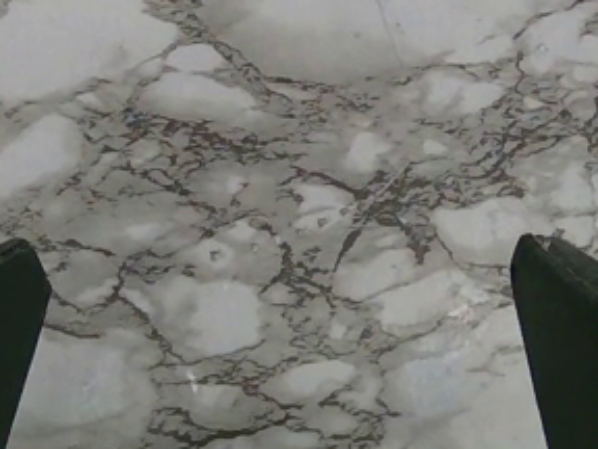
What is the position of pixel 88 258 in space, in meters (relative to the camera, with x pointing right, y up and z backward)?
(-0.059, -0.009, -0.232)

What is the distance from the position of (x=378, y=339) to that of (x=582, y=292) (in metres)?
0.129

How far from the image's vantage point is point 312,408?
0.765 feet

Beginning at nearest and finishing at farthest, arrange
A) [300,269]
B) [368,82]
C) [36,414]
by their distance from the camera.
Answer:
[36,414], [300,269], [368,82]

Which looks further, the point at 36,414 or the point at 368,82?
the point at 368,82

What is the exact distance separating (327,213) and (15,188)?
0.091 metres

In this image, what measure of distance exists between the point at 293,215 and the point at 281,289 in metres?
0.023

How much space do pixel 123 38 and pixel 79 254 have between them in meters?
0.070

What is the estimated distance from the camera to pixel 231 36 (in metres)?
0.259

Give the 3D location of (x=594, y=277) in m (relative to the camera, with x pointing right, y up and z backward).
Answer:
(0.044, -0.008, -0.120)

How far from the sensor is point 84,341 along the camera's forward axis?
0.740 feet

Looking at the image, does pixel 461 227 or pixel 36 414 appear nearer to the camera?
pixel 36 414

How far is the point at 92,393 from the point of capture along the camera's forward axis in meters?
0.223

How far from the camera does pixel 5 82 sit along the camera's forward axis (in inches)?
9.48

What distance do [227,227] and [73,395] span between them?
0.062m

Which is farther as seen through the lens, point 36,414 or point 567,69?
point 567,69

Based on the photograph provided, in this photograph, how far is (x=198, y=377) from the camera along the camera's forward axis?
0.752 feet

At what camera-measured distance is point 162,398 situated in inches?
8.89

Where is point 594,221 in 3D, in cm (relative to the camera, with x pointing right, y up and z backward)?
(9.8, 0.1, -26.7)

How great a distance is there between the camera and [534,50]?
281 mm

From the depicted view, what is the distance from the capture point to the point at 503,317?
252mm

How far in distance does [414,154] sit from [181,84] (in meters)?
0.077

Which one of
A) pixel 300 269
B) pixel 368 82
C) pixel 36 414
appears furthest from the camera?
pixel 368 82
